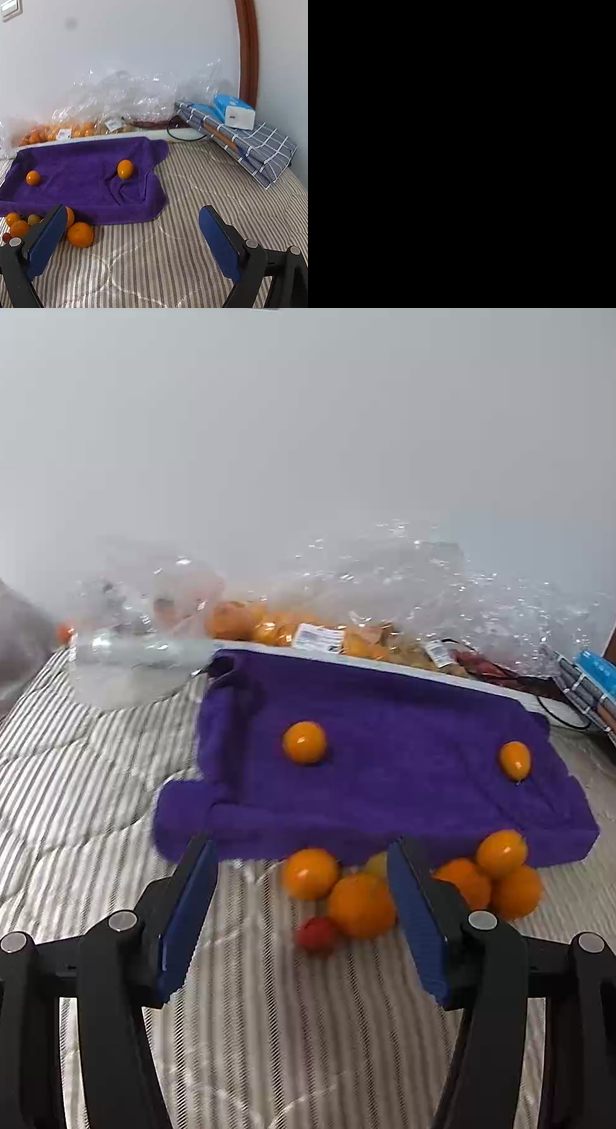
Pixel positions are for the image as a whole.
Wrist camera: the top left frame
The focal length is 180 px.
point (181, 178) distance to camera	345 millimetres.
the blue tissue pack at (234, 112) distance from lens	408 millimetres.
point (72, 144) vs point (180, 79) farther	Point (180, 79).
measured depth of the purple towel at (78, 184)	332 millimetres.
